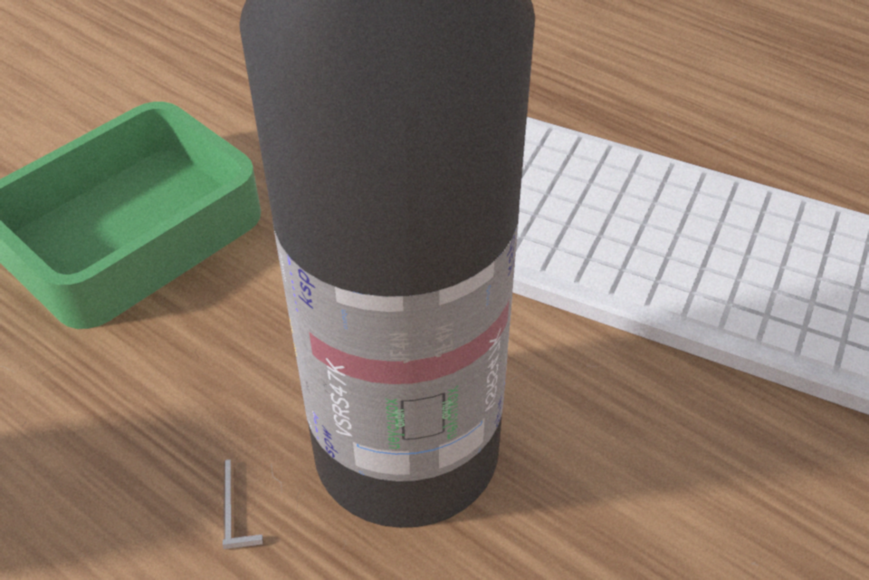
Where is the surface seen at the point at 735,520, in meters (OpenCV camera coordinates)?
(0.134, 0.103, 0.439)

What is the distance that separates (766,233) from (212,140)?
1.030ft

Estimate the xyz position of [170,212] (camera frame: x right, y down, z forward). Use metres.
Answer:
(-0.153, -0.045, 0.569)

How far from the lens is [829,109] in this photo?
0.636 meters

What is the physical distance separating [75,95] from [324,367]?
1.238 ft

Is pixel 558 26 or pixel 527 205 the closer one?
pixel 527 205

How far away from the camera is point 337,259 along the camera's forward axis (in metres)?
0.314

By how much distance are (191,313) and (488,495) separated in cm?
18.9

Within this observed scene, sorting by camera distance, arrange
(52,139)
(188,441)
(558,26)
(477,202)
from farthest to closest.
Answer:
1. (558,26)
2. (52,139)
3. (188,441)
4. (477,202)

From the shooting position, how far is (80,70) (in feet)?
2.186

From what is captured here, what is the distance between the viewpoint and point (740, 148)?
0.610 metres

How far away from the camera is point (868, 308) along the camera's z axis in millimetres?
500

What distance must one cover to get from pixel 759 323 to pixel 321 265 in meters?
0.265

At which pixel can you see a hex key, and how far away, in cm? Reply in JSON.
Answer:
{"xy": [230, 515], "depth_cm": 43.7}

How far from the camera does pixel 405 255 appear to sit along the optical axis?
307 mm

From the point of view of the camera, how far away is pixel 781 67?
0.666 meters

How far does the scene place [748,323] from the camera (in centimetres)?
49.3
